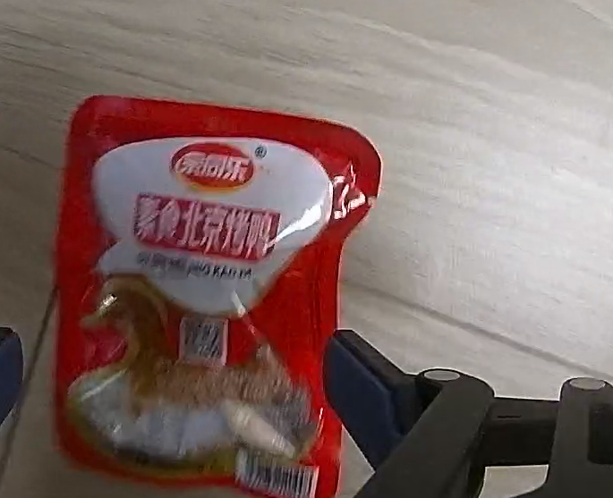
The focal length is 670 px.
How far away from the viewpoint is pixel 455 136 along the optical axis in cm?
19.1

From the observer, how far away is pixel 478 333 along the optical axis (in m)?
0.200

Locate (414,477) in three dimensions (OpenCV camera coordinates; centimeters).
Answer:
(1.3, 2.6, 7.3)

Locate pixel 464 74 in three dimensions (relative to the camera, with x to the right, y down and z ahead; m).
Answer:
(0.047, -0.049, 0.187)

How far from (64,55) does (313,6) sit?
0.077m

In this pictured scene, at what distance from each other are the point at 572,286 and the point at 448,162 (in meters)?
0.055

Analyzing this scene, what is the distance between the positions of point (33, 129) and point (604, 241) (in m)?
0.179

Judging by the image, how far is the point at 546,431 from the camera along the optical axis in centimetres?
8.8

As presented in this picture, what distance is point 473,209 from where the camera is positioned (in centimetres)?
19.5

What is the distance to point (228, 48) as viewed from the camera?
188 millimetres

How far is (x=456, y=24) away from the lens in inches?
7.27

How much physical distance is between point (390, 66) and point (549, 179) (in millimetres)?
58

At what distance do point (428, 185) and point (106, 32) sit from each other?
0.350 ft

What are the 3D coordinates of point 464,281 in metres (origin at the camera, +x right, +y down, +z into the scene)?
(0.048, 0.010, 0.198)

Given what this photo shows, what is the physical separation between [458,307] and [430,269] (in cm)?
1.5

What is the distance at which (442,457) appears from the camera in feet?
0.254

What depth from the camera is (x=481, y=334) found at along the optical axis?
20.0 centimetres

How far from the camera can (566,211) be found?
192 mm
